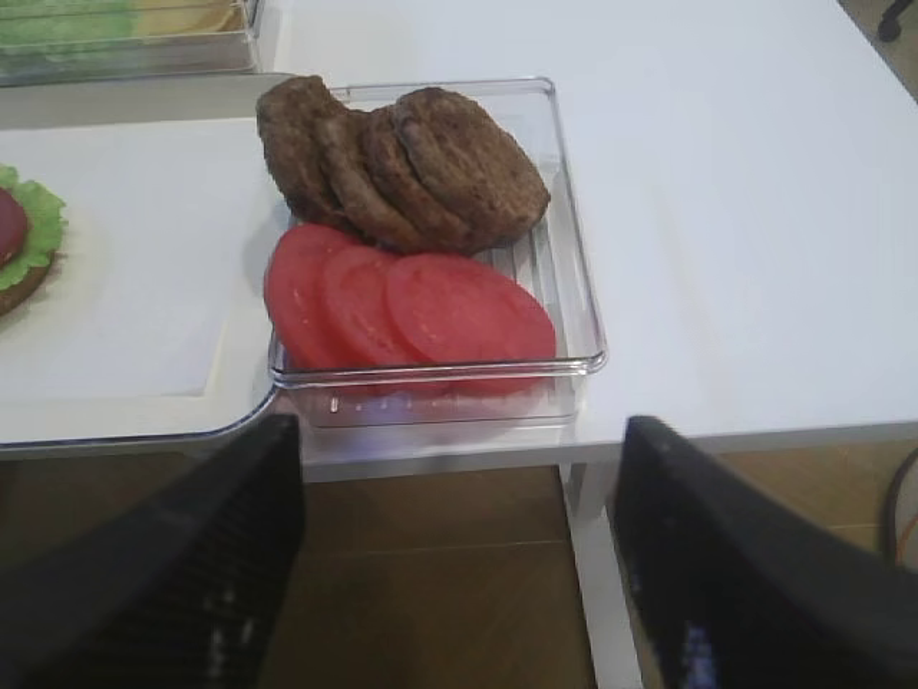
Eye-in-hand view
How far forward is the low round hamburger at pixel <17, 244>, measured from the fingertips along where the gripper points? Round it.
23 centimeters
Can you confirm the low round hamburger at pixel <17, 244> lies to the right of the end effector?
No
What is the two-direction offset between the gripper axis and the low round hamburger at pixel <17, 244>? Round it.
Left by 21 centimeters, down by 2 centimeters
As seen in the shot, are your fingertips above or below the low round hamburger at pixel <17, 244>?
Below
